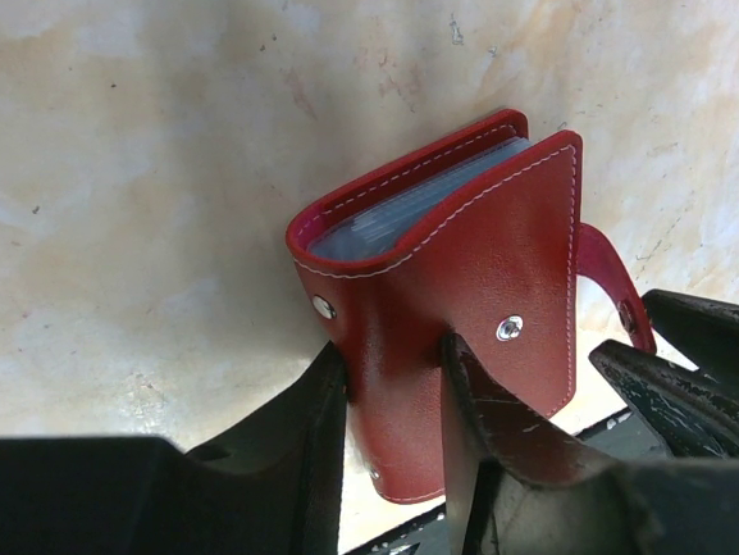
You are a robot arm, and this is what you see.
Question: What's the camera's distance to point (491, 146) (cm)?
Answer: Somewhere near 13.9cm.

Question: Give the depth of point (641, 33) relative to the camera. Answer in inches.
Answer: Point (641, 33) sits about 5.9in away.

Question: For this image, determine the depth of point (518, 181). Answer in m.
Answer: Somewhere near 0.124m.

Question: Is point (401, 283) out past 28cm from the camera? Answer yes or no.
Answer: No.

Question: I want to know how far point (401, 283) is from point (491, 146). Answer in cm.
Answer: Roughly 4.8cm in a straight line.

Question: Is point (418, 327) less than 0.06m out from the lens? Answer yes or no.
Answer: No.

